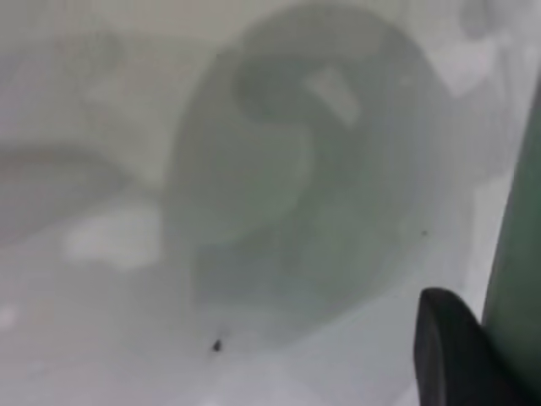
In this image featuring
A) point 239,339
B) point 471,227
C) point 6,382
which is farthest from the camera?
point 471,227

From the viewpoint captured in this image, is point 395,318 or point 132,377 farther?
point 395,318

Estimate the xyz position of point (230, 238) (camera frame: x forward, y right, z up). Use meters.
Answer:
(0.223, -0.020, -0.013)

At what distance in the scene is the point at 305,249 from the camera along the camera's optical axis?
0.243 m

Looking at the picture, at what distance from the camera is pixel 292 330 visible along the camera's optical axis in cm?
23.9

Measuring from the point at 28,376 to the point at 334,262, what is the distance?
0.138m

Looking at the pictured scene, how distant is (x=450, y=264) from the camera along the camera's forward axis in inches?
11.68

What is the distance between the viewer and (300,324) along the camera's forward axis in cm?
24.1

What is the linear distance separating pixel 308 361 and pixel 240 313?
4.4 cm

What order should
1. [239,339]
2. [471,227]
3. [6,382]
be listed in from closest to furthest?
[6,382] → [239,339] → [471,227]

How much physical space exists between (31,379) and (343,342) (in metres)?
0.138

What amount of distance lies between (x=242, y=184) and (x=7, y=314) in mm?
102

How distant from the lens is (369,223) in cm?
26.4

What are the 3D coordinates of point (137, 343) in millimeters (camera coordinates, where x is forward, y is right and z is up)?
(201, -54, -52)

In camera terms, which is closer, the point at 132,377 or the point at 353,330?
the point at 132,377

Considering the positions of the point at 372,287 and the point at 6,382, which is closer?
the point at 6,382

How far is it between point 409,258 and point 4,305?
0.193m

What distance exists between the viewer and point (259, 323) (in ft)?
0.753

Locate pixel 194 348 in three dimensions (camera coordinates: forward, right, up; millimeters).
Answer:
(214, -33, -57)

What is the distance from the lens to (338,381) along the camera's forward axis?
0.252 meters

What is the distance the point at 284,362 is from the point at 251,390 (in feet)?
0.064

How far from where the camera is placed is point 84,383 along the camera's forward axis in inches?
7.51

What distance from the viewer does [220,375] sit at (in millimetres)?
219
